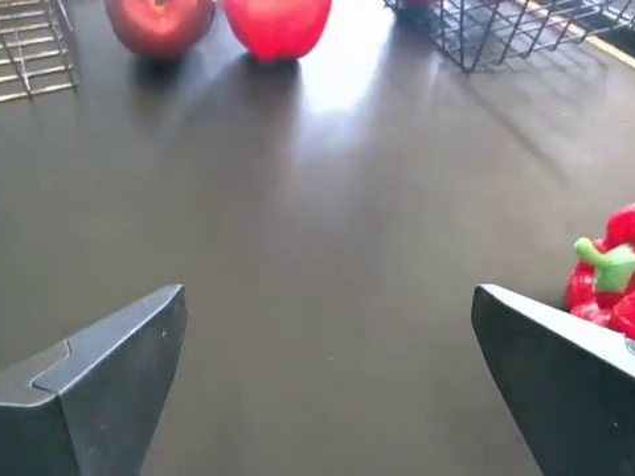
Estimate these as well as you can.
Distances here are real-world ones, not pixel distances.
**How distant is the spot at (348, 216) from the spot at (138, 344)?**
16.4cm.

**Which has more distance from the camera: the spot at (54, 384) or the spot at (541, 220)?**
The spot at (541, 220).

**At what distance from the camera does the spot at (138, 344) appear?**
7.9cm.

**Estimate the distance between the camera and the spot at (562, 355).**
7.8cm.

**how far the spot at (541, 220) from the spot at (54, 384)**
24.5cm.

